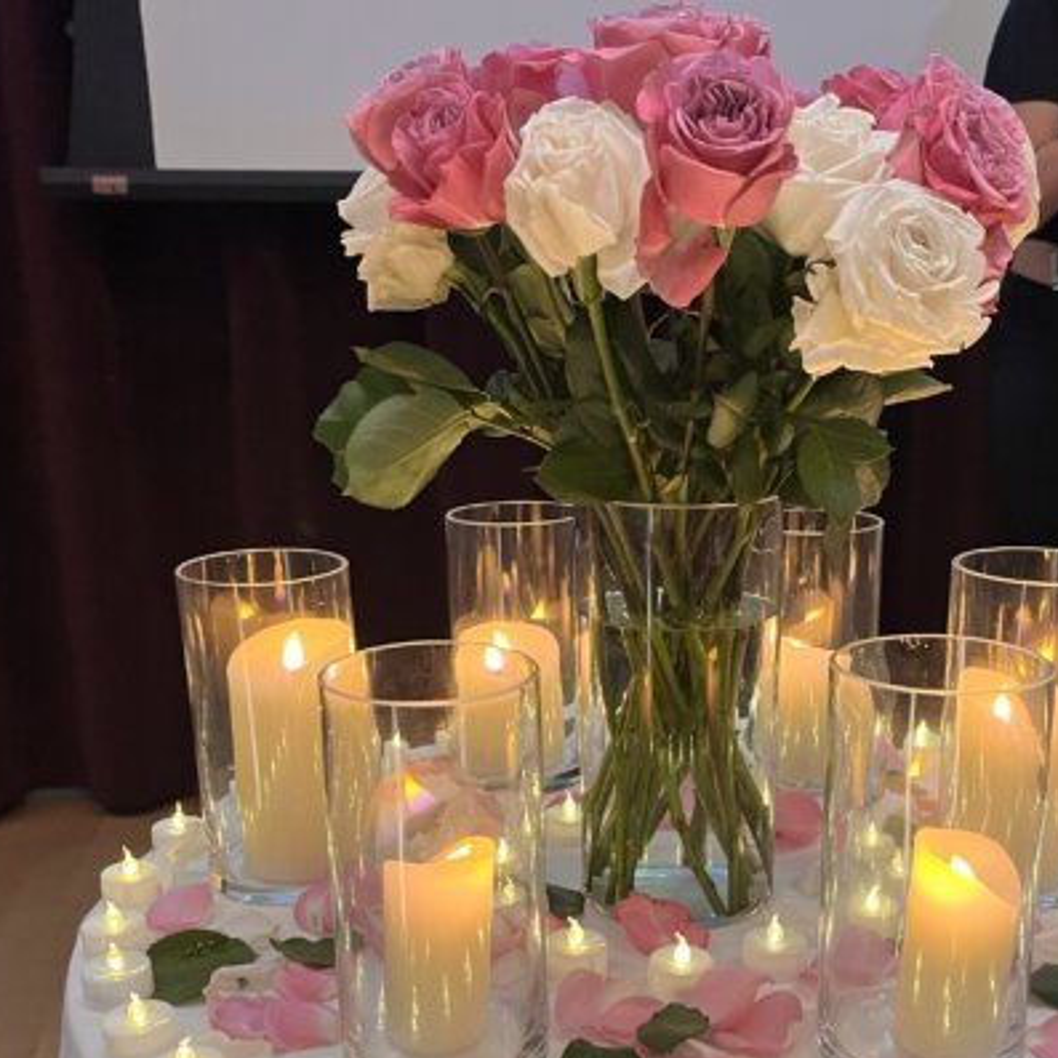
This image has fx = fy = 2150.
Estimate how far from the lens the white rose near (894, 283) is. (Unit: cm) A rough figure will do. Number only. 97
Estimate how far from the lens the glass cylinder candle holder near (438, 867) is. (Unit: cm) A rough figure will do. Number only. 100
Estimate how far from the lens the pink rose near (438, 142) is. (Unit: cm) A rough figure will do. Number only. 100
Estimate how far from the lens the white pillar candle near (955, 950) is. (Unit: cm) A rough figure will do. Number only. 100
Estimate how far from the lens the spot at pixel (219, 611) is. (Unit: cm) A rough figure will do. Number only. 120
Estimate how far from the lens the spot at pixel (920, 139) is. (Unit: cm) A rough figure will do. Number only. 104
